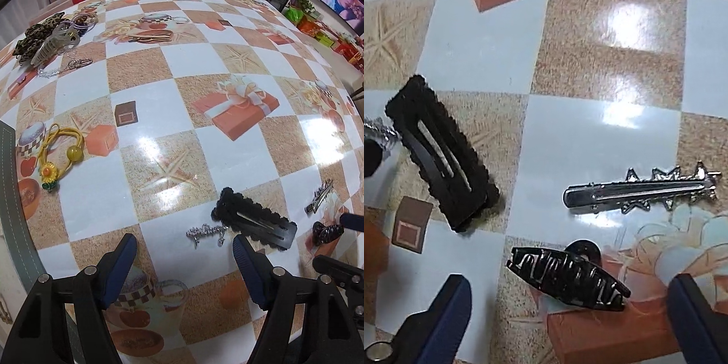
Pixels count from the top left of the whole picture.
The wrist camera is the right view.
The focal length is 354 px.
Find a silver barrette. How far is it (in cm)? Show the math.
Position in the image: (641, 192)
Edge pixels: (561, 198), (717, 182)
Apparent span = √((717 − 561)² + (198 − 182)²) = 157 px
Actual span ≈ 6.5 cm
Distance = focal length × actual span ÷ apparent span = 354 × 6.5 ÷ 157 = 14.7 cm
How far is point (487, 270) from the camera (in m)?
0.151
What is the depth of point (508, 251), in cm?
15.0
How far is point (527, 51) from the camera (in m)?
0.156
